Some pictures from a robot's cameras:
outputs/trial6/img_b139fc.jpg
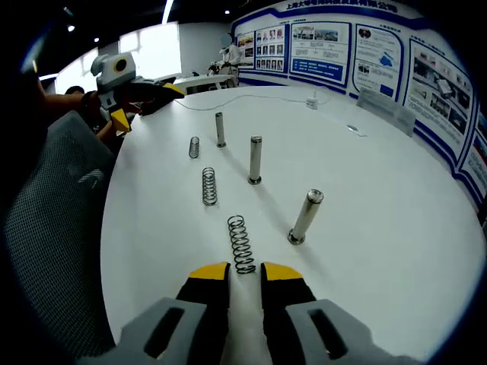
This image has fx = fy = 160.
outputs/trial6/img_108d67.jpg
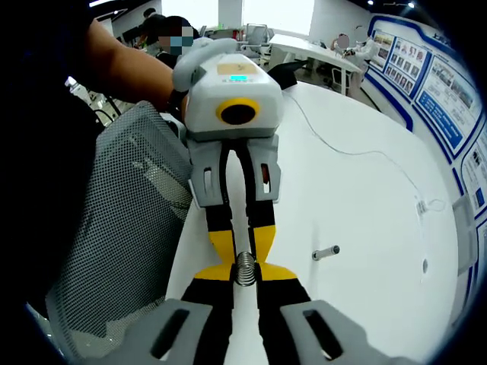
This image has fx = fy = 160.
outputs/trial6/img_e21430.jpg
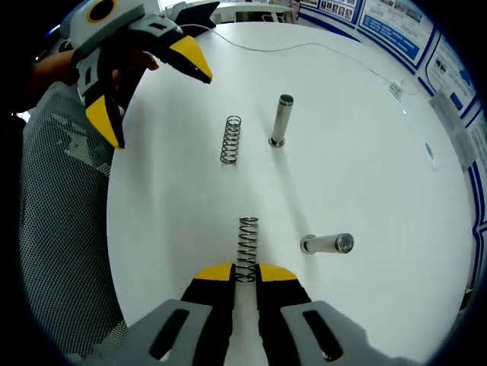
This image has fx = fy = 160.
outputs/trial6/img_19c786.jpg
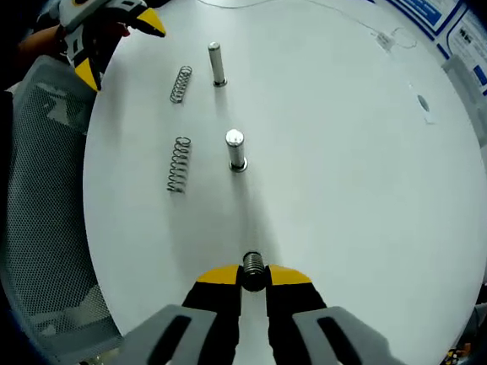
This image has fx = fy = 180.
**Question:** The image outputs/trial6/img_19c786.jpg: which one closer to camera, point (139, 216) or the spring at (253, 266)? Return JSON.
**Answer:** {"value": "spring at (253, 266)"}

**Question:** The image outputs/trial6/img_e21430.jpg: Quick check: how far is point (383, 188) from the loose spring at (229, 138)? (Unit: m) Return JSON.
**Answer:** {"value_m": 0.19}

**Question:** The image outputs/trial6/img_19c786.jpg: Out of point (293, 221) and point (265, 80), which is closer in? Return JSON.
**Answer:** {"value": "point (293, 221)"}

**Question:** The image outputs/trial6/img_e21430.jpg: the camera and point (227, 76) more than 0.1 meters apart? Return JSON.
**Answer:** {"value": true}

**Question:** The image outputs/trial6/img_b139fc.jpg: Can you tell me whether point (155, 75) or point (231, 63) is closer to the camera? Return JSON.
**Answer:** {"value": "point (231, 63)"}

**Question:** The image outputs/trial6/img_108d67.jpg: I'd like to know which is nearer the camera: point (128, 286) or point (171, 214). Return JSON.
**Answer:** {"value": "point (128, 286)"}

